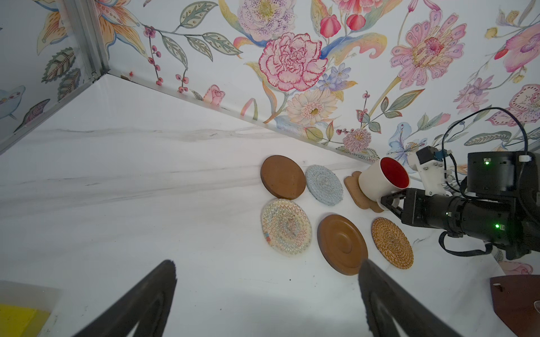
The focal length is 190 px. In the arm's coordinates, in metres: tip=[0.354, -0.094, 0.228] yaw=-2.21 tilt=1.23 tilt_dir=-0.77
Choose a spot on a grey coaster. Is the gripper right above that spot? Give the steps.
Grey coaster: at (323, 183)
Going straight down, the gripper lands at: (210, 318)
Gap right in the image ≈ 0.218 m
Gap up in the image ≈ 0.251 m
Image right, in the arm's axes = (cos(yaw), sin(yaw)) = (cos(-2.21), sin(-2.21)) = (-0.597, -0.803)
Image up, in the arm's axes = (-sin(yaw), cos(yaw)) = (0.803, -0.597)
Move = gap right × image right + gap up × image up = 0.218 × (-0.597, -0.803) + 0.251 × (0.803, -0.597) = (0.071, -0.325) m
Goal = tip + move = (0.354, -0.094) + (0.071, -0.325) = (0.425, -0.419) m
Distance to move = √(0.071² + (-0.325)²) = 0.333 m
Lined up (within 0.02 m)? 0.333 ≥ 0.02, so no
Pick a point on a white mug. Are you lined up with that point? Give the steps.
White mug: at (377, 180)
Going straight down, the gripper lands at: (210, 318)
Gap right in the image ≈ 0.329 m
Gap up in the image ≈ 0.245 m
Image right, in the arm's axes = (cos(yaw), sin(yaw)) = (cos(-2.21), sin(-2.21)) = (-0.597, -0.803)
Image up, in the arm's axes = (-sin(yaw), cos(yaw)) = (0.803, -0.597)
Move = gap right × image right + gap up × image up = 0.329 × (-0.597, -0.803) + 0.245 × (0.803, -0.597) = (0.000, -0.410) m
Goal = tip + move = (0.354, -0.094) + (0.000, -0.410) = (0.354, -0.504) m
Distance to move = √(0.000² + (-0.410)²) = 0.410 m
Lined up (within 0.02 m)? 0.410 ≥ 0.02, so no
